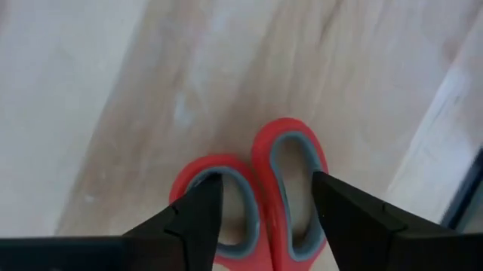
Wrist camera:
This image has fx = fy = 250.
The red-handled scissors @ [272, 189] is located 5 millimetres from the end effector's fingertips.
